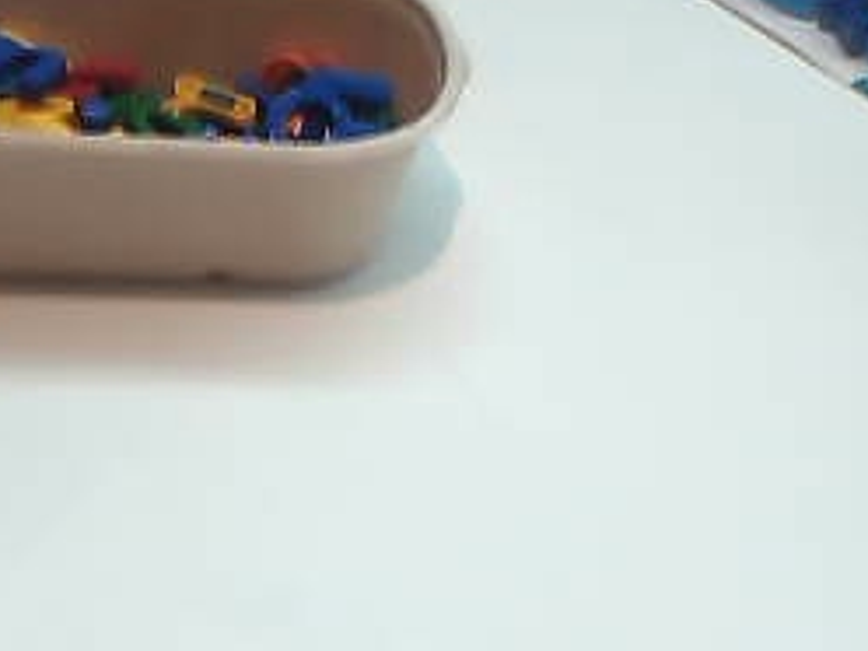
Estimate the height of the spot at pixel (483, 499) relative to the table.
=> Its height is 0.0 cm.
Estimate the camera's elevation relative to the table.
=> The camera is at 22.7 cm.
